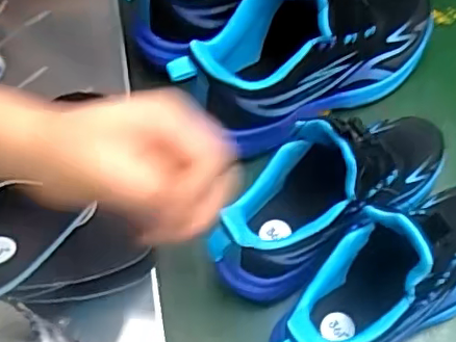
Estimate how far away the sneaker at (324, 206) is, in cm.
48.9
